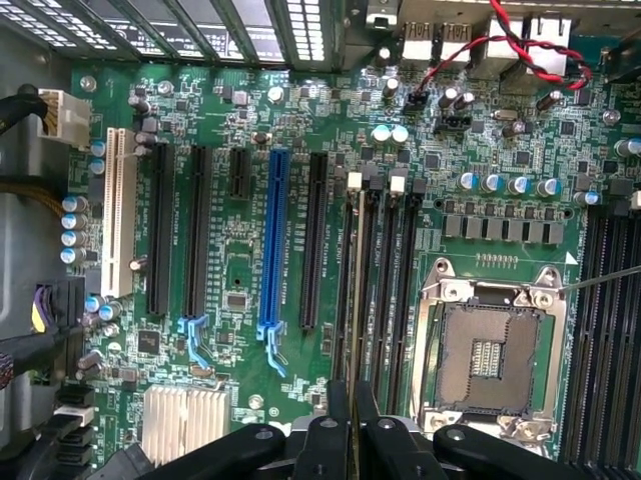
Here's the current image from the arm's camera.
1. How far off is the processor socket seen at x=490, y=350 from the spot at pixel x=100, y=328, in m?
0.213 metres
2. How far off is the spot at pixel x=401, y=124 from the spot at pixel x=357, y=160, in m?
0.029 metres
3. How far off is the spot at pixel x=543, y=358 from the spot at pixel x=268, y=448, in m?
0.173 metres
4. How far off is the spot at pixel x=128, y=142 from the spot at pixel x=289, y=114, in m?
0.083 metres
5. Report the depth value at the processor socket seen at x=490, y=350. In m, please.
0.209 metres
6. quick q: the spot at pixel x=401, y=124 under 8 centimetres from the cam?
nope
